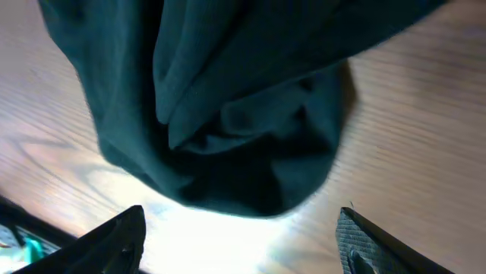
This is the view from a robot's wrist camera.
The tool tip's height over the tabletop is 84mm.
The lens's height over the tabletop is 143mm.
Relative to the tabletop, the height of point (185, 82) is 63mm.
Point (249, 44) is 52mm above the tabletop.
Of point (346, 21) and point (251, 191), point (251, 191) is higher.
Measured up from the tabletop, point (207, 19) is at 63mm.
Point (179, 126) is 63mm above the tabletop.
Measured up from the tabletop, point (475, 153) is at 0mm.
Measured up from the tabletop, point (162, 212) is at 0mm.
